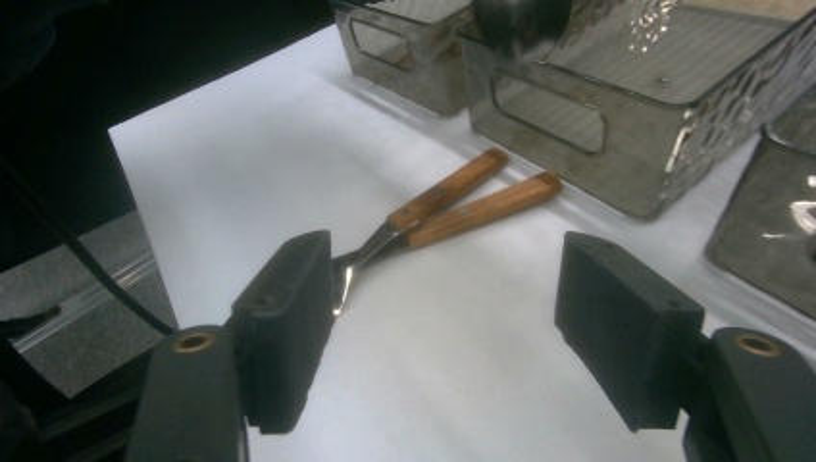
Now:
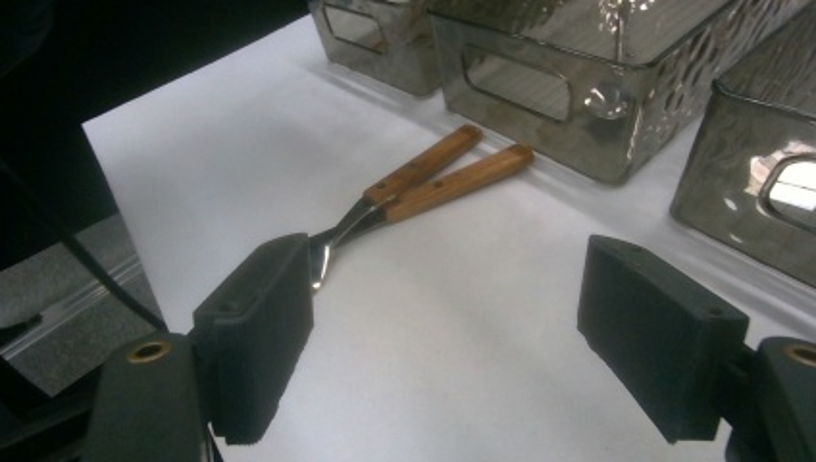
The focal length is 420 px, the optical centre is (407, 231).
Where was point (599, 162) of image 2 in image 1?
[630, 196]
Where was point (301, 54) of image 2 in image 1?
[324, 65]
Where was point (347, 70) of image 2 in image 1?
[371, 84]
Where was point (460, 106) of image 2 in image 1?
[487, 128]
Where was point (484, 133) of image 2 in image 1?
[510, 158]
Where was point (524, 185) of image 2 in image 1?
[551, 215]
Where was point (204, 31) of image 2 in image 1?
[228, 33]
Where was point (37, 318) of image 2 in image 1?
[56, 309]
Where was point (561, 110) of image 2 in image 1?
[592, 142]
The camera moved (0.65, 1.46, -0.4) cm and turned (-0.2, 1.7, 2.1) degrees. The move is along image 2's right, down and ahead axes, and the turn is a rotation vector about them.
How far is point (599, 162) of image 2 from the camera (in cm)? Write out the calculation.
Same point in image 1: (630, 196)
Lens distortion: small
With the camera's turn undone = (630, 196) rotated by (0.2, -1.7, -2.1) degrees = (613, 187)
Disparity in y = 187 - 162 = 25 px
Pixels from centre = 187 - 231 = -44 px
Depth = (focal length * move down - pixels from centre * move ahead) / disparity = (420 * 1.46 - (-44) * (-0.4)) / 25 = (613.2 - 17.6) / 25 = 595.6 / 25 = 23.8 cm
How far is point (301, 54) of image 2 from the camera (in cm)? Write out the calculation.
Same point in image 1: (324, 65)
Lens distortion: small
With the camera's turn undone = (324, 65) rotated by (0.2, -1.7, -2.1) degrees = (305, 66)
Disparity in y = 66 - 54 = 12 px
Pixels from centre = 66 - 231 = -165 px
Depth = (focal length * move down - pixels from centre * move ahead) / disparity = (420 * 1.46 - (-165) * (-0.4)) / 12 = (613.2 - 66) / 12 = 547.2 / 12 = 45.6 cm
